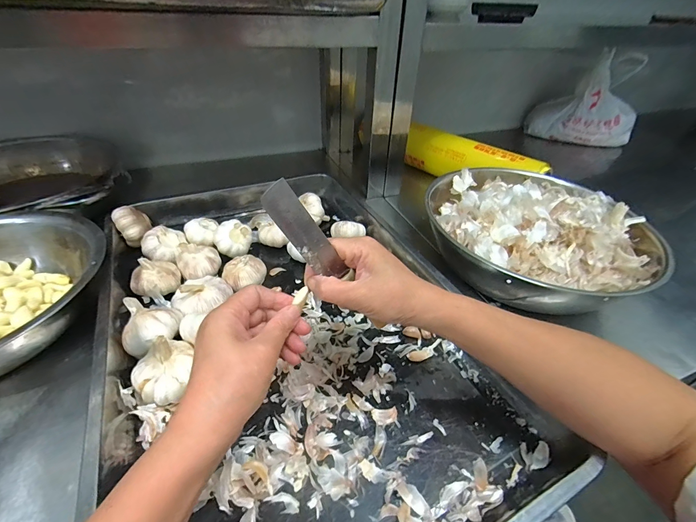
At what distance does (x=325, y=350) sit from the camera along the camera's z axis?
1.246 feet

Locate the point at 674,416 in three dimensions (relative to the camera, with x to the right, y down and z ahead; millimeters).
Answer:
(238, 114, 236)

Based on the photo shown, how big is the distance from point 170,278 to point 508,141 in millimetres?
1141

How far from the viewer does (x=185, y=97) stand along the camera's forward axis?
1062mm

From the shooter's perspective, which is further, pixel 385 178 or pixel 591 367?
pixel 385 178

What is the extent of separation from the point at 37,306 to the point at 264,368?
0.366 meters

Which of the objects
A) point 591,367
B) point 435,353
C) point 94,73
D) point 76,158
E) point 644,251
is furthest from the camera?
point 94,73

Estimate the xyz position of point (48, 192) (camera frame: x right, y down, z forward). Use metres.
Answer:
(-0.602, -0.137, 0.646)

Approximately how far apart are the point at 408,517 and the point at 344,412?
100mm

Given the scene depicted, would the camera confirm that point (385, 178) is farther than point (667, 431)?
Yes

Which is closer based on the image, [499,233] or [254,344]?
[254,344]

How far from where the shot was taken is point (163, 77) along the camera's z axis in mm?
1023

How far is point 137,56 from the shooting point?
0.966 meters

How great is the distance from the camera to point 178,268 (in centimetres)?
45.0

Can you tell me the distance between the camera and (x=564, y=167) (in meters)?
1.099

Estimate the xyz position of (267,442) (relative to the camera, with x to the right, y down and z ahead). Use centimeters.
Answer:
(-7.5, 16.9, 29.9)

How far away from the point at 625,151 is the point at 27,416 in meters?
1.501

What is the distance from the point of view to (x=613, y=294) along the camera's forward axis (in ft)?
1.179

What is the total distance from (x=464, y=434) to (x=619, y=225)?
1.332 feet

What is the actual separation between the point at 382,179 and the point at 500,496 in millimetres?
546

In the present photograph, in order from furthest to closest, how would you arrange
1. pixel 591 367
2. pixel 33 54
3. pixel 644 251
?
pixel 33 54
pixel 644 251
pixel 591 367

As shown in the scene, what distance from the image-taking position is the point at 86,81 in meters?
0.899

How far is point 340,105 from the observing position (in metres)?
0.823
